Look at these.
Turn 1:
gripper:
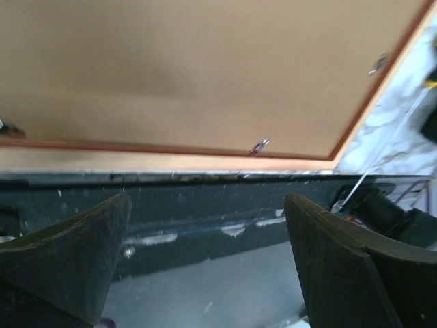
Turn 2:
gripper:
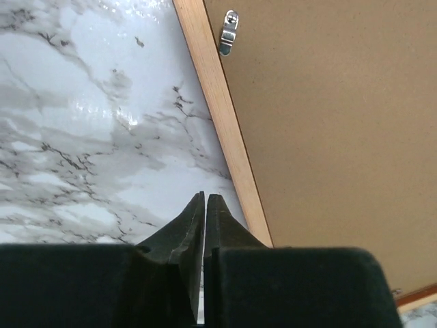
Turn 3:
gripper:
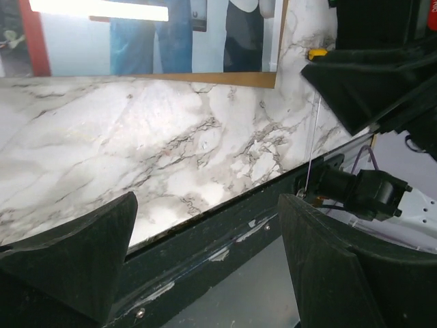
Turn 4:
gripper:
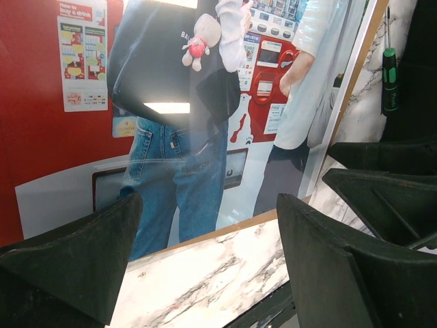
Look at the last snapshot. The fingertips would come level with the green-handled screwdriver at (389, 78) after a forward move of 189 mm.
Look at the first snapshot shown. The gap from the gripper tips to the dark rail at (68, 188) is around 113 mm.
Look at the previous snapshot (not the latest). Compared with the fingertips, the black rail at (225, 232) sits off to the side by 14 mm to the right.
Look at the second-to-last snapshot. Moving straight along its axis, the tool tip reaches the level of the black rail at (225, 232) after 94 mm.
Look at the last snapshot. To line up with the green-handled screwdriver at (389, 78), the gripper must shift right.
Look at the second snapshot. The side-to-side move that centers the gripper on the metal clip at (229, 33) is 11 mm to the right.
